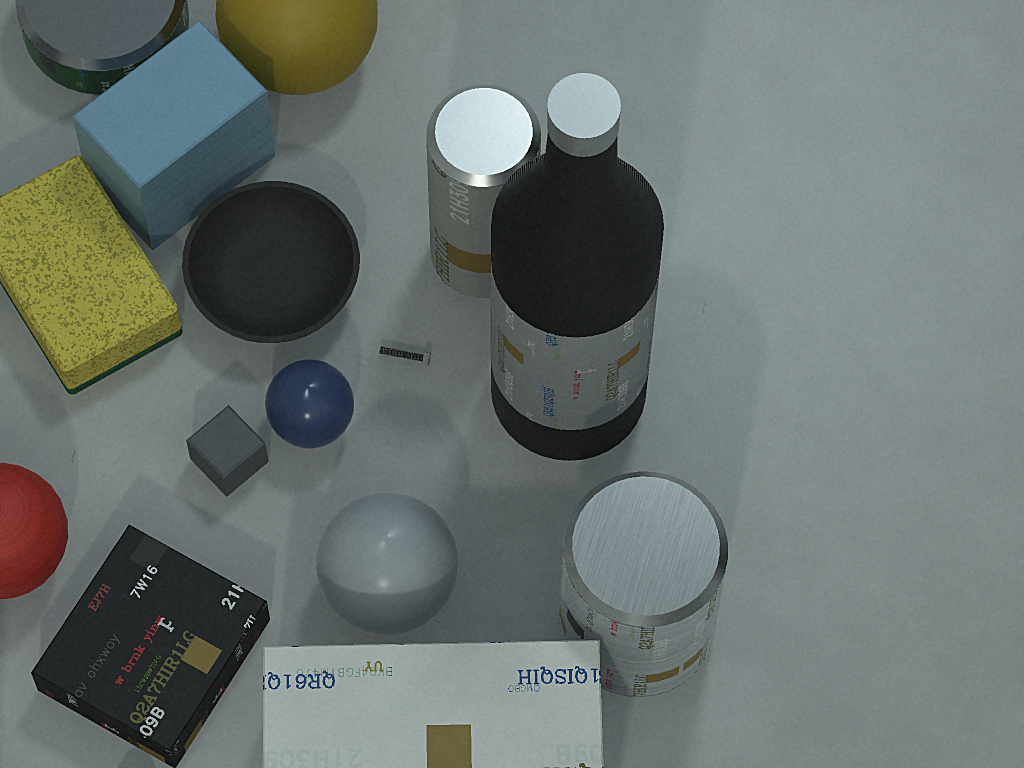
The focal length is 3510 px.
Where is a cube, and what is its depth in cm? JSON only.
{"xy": [227, 450], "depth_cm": 166.9}
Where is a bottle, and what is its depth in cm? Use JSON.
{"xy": [574, 283], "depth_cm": 151.7}
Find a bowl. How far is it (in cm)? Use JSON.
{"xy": [271, 261], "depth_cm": 173.3}
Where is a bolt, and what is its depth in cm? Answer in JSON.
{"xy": [406, 355], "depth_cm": 171.3}
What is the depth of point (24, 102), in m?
1.770
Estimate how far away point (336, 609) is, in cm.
162.9
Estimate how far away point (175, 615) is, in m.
1.635
